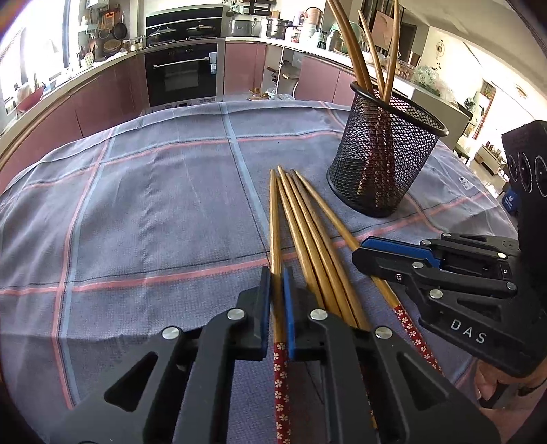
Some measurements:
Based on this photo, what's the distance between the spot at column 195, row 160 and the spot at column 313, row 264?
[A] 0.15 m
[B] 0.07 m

A

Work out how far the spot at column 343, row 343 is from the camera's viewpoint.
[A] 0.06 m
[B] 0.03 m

A

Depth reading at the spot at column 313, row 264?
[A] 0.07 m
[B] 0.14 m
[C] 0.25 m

B

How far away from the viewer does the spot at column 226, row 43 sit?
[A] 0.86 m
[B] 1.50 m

B

